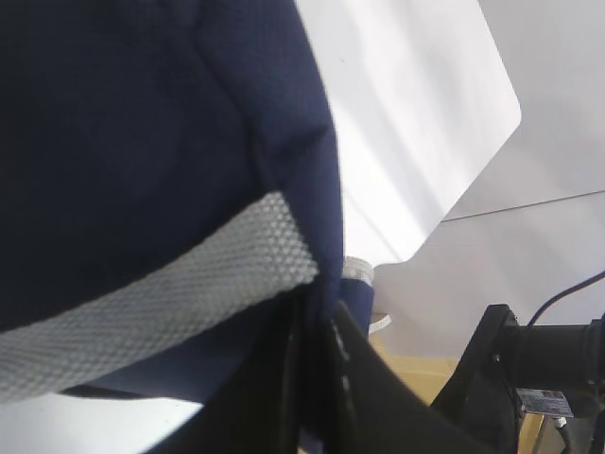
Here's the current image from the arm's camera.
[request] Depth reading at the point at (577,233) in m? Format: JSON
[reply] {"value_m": 0.944}
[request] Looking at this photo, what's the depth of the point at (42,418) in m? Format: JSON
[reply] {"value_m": 0.223}
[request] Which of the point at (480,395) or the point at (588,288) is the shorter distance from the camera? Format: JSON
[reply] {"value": "point at (480,395)"}
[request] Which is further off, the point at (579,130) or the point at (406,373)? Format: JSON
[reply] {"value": "point at (406,373)"}
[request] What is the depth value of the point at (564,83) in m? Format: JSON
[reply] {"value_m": 0.795}
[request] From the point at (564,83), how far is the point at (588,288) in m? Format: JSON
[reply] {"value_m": 0.457}
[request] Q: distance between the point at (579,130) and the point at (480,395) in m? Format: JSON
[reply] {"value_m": 0.551}
